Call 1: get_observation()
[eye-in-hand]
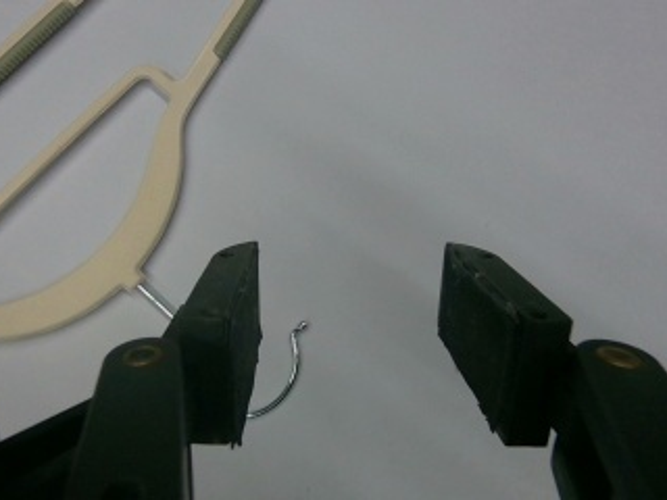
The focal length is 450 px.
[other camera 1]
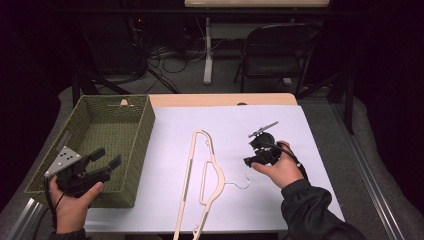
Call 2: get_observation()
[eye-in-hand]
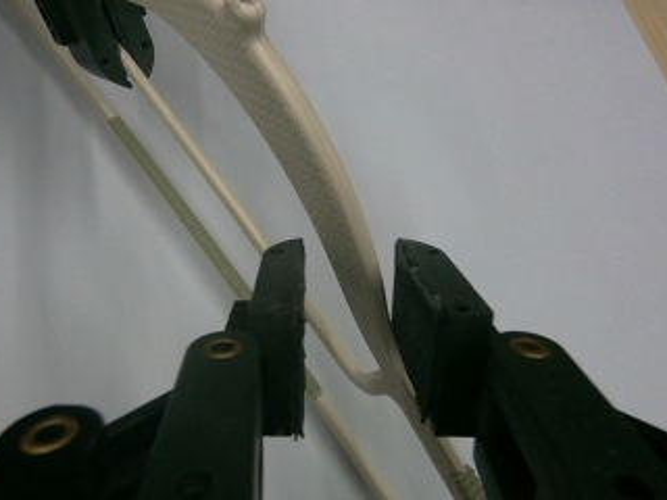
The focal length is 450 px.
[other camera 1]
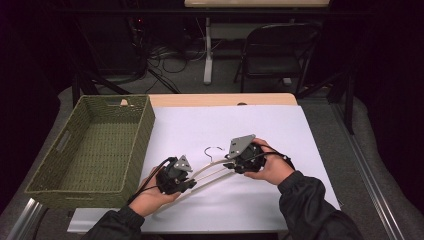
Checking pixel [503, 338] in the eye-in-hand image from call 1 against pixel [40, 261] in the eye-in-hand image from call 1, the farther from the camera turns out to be pixel [40, 261] in the eye-in-hand image from call 1.
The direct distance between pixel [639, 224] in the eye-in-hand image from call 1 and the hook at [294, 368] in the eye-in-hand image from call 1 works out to 158 millimeters.
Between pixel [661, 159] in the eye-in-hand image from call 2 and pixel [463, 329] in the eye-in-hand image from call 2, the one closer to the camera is pixel [463, 329] in the eye-in-hand image from call 2.
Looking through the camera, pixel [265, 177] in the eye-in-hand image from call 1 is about 199 millimeters away.
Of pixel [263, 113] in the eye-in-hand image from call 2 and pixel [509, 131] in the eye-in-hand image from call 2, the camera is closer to pixel [263, 113] in the eye-in-hand image from call 2.
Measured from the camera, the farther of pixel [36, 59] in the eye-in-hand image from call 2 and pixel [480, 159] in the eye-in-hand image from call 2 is pixel [480, 159] in the eye-in-hand image from call 2.
